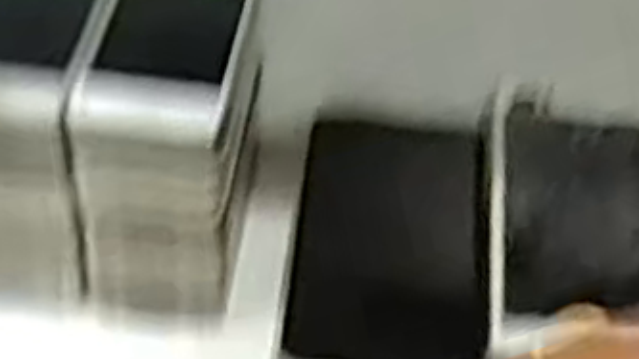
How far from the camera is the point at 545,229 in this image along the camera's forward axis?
51.4 centimetres

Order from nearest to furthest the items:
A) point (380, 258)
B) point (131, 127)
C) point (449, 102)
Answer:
point (131, 127) → point (449, 102) → point (380, 258)

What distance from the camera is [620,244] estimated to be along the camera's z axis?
0.505m

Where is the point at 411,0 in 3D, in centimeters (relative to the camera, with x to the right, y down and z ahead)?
(4.1, -7.9, 58.6)

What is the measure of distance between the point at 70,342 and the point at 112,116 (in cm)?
11.2

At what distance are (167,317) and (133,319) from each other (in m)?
0.015

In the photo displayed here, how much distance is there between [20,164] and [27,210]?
2.3 centimetres

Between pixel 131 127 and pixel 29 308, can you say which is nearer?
pixel 131 127

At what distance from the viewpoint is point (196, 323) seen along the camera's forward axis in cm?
53.1

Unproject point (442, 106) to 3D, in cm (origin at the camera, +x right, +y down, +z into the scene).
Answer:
(5.5, -3.3, 59.5)

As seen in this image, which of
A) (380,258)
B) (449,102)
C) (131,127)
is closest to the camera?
(131,127)

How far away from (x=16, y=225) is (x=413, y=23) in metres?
0.199

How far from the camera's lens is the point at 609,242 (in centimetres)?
50.5

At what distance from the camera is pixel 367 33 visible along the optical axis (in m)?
0.588

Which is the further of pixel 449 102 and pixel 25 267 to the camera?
pixel 449 102

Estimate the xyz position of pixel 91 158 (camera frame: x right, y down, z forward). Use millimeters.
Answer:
(-85, -8, 483)

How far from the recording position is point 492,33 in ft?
1.923

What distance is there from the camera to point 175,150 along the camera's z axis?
0.476 meters

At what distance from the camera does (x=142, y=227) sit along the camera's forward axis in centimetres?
50.0

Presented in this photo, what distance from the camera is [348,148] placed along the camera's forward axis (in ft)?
2.851

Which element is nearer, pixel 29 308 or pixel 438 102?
pixel 29 308

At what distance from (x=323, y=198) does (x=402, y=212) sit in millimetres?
53

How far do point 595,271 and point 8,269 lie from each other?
0.765 feet
